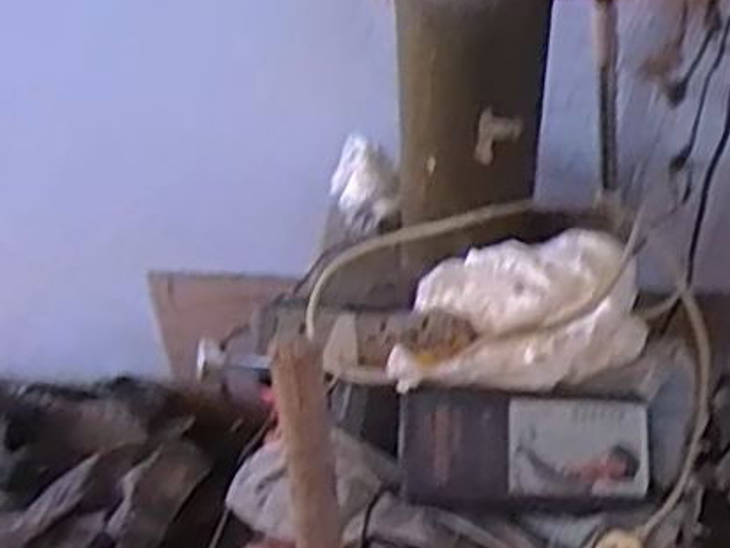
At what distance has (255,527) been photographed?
94.0 centimetres

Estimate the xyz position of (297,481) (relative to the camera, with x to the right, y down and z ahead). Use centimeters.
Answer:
(-4.6, 14.3, 68.4)

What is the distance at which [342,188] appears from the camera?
3.780 feet

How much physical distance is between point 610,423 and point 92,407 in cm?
97.2

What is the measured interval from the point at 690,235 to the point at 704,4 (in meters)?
0.293

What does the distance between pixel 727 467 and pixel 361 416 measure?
2.420 feet

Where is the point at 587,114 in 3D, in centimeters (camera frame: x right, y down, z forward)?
(25.3, -18.1, 112.8)

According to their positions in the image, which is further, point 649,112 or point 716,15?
point 649,112

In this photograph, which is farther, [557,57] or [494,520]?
[557,57]

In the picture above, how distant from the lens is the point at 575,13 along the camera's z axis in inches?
42.84

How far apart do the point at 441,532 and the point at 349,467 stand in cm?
10.8

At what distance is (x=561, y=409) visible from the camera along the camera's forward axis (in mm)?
846

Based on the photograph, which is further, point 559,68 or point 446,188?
point 559,68

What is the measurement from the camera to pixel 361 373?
35.95 inches

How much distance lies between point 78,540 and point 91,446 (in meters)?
0.179

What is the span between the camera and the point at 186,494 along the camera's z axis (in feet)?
4.761

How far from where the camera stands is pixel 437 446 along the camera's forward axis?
0.826 m

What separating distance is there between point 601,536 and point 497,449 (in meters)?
0.118

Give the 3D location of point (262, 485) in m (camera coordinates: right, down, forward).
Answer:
(-0.097, 0.200, 0.942)

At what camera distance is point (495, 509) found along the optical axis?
0.821m

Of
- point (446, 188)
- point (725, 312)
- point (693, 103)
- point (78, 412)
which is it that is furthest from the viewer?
point (78, 412)

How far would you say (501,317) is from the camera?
0.954 m

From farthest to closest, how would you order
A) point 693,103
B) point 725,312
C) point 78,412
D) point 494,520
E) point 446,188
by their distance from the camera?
point 78,412, point 725,312, point 693,103, point 446,188, point 494,520
